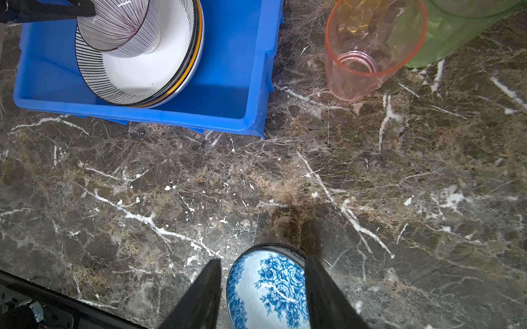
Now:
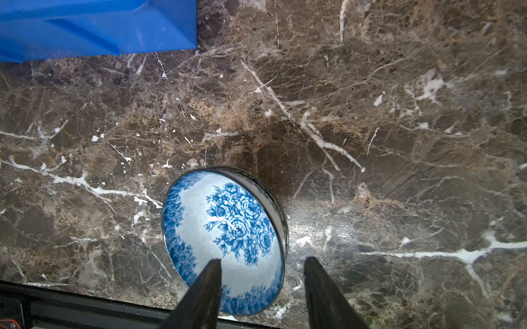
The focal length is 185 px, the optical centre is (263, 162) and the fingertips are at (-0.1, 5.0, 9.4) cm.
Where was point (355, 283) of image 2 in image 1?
out of view
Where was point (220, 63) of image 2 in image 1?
[279, 149]
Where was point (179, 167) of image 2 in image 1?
[233, 224]
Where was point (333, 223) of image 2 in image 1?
[363, 298]
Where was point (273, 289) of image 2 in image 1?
out of view
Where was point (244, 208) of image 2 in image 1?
[290, 275]
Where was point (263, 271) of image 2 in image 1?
out of view
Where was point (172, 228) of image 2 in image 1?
[233, 285]
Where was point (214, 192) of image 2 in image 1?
[267, 257]
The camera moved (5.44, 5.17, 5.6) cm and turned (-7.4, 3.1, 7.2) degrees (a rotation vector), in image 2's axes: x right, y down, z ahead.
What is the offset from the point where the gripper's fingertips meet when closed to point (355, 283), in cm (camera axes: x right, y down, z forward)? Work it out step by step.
Same point in image 1: out of view, so can't triangulate
Depth by eye ≈ 20.7 cm
Right of the camera ≈ 10.3 cm
Down from the camera ≈ 12.7 cm
From the fingertips = (right, down, depth) − fingertips = (10.3, 12.7, 20.7) − (-0.1, 5.0, 9.4) = (10.4, 7.7, 11.3) cm
Between the fingers? no
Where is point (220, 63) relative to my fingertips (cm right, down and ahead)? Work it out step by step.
Same point in image 1: (279, 149)
Lens distortion: small, but non-square pixels can throw off triangulation
Depth by eye ≈ 21.2 cm
Right of the camera ≈ -4.9 cm
Down from the camera ≈ -10.7 cm
From the fingertips = (right, down, depth) − fingertips = (-4.9, -10.7, 21.2) − (-0.1, 5.0, 9.4) = (-4.8, -15.7, 11.8) cm
Between the fingers? no
